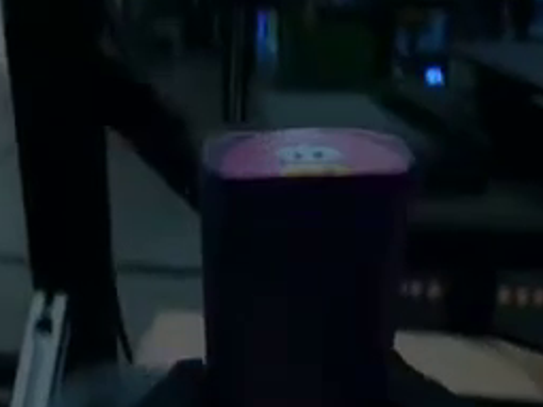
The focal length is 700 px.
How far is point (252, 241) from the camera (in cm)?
8.2
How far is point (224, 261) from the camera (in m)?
0.08
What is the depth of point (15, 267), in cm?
261.8
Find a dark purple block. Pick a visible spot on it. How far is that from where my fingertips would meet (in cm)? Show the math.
Where the fingertips would meet: pixel (291, 392), depth ≈ 10.9 cm
Dark purple block: pixel (307, 188), depth ≈ 8.0 cm
Ahead = object depth - fingertip depth = 8.0 - 10.9 = -2.9 cm
Right of the fingertips ≈ -0.1 cm
Down from the fingertips ≈ -2.8 cm
Straight-line distance = √(ahead² + right² + down²) = √((-2.9)² + (-0.1)² + (-2.8)²) = 4.0 cm
